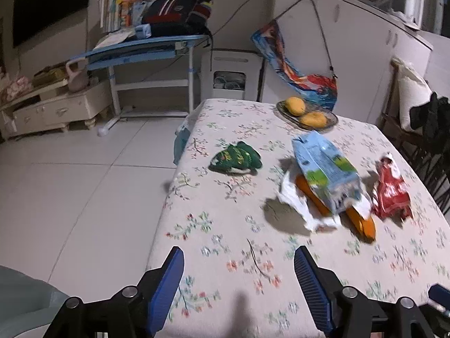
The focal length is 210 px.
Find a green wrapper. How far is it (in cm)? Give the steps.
Pixel: (236, 157)
Opposite edges: (213, 157), (260, 157)
Size in the image = 260 - 213 = 47 px
True size ~ 6.7 cm
Distance from the camera = focal length * true size / size in the image = 210 * 6.7 / 47 = 29.9 cm
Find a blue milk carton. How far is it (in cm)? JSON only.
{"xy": [325, 169], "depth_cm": 24.7}
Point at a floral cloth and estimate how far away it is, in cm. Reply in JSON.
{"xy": [239, 234], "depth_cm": 22.5}
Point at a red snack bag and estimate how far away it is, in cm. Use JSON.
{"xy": [391, 193], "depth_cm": 27.7}
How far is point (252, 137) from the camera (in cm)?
37.6
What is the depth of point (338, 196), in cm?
22.0
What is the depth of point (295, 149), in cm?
28.9
